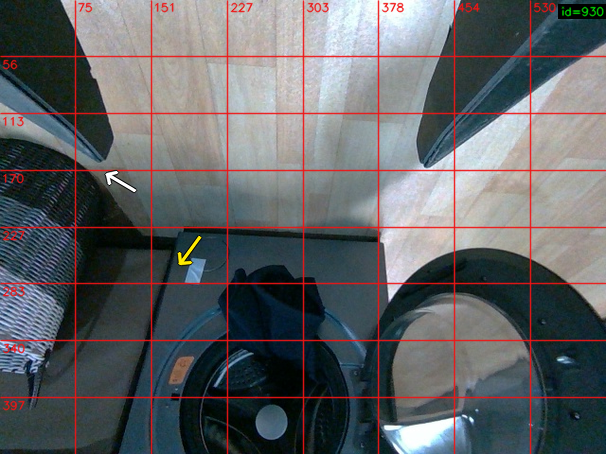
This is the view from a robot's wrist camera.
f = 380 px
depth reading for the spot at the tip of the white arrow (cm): 97
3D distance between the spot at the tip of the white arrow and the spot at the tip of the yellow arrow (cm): 30
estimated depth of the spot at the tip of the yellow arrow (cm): 107
